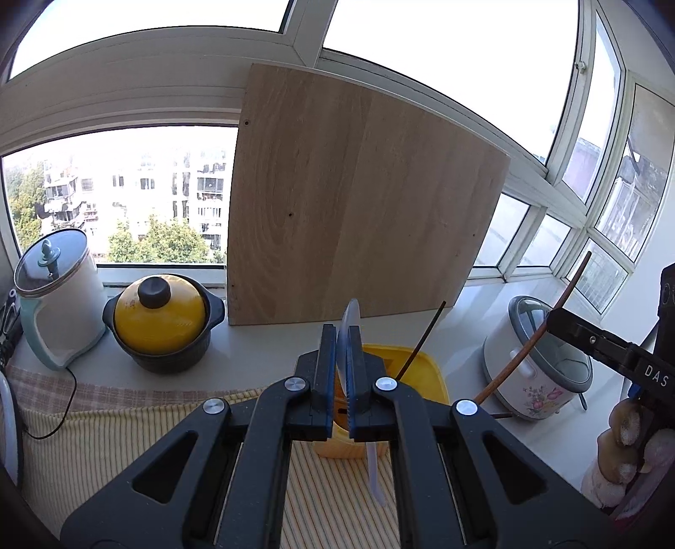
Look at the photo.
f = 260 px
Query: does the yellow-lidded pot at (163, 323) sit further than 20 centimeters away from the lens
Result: yes
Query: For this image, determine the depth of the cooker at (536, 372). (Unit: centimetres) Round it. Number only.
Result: 32
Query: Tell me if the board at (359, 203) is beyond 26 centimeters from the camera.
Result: yes
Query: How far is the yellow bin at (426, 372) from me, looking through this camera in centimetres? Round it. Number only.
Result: 28
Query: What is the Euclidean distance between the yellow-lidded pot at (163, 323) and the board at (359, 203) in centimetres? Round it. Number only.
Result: 32
